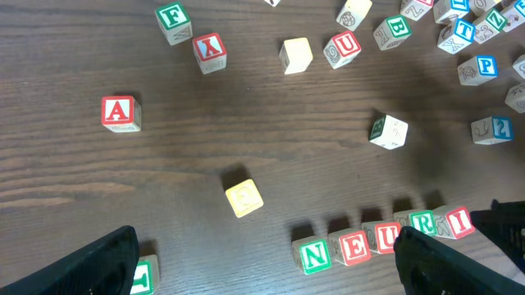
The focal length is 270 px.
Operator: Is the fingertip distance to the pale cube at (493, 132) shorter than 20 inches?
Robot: Yes
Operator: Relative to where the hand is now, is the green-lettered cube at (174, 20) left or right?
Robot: Left
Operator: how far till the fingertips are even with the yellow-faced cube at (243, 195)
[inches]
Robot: 6 inches
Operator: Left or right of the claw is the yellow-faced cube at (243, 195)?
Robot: Left
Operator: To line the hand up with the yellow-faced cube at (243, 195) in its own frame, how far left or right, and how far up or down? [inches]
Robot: Left 1 inch; down 4 inches
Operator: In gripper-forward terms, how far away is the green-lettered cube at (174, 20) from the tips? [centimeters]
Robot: 26 centimeters
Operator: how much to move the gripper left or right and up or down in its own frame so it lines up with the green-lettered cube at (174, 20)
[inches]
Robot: Left 4 inches; up 3 inches
